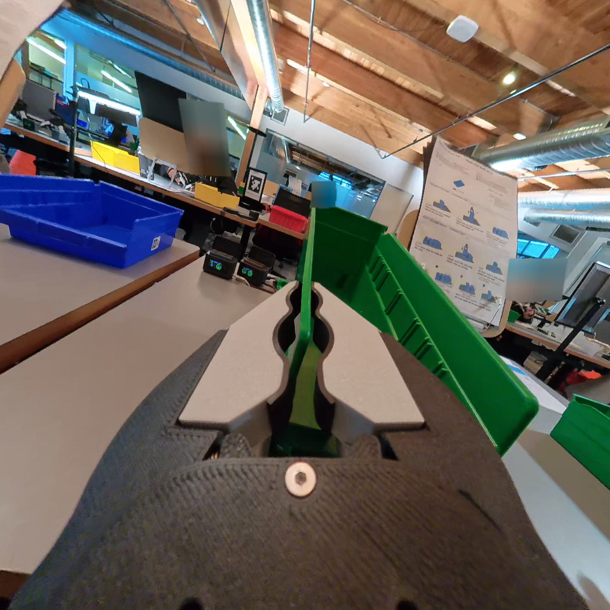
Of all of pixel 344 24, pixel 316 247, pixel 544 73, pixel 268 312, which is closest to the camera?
pixel 268 312

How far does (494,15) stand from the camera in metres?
2.487

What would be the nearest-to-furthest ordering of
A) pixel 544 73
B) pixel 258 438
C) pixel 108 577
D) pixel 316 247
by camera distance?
pixel 108 577, pixel 258 438, pixel 316 247, pixel 544 73

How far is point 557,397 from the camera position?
2.594 feet

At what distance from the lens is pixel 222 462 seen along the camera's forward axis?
0.053 meters

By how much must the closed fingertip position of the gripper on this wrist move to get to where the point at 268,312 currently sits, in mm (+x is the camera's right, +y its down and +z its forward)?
(-15, 17, -48)

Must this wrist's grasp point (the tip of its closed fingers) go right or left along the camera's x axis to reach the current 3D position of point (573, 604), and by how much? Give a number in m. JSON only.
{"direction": "right", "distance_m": 0.042}

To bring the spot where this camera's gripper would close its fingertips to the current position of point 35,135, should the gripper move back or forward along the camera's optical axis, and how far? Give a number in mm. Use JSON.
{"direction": "forward", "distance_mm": 1390}

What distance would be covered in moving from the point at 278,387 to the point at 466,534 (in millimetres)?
49

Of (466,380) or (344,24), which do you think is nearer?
(466,380)

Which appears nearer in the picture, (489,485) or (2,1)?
(489,485)

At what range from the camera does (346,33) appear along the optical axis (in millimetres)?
3456

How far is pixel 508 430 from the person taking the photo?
12.3 cm

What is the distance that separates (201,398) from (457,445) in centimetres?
6.5

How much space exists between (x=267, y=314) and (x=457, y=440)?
0.072 meters

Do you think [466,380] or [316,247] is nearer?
[466,380]

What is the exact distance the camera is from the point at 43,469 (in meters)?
0.193

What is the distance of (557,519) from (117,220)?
1.067 meters

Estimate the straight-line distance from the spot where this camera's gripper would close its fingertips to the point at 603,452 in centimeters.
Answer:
69.2

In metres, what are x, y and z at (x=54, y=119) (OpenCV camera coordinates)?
(-1.922, -1.425, 1.964)

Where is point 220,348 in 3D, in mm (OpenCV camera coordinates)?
(-29, 15, 87)

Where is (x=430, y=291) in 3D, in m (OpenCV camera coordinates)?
(0.101, -0.011, 0.205)

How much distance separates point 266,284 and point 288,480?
70.0 cm

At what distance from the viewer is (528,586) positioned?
0.126 feet

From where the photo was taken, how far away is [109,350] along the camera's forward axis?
0.319 meters

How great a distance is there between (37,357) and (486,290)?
81.7cm

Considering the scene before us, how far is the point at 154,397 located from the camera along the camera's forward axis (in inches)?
2.76
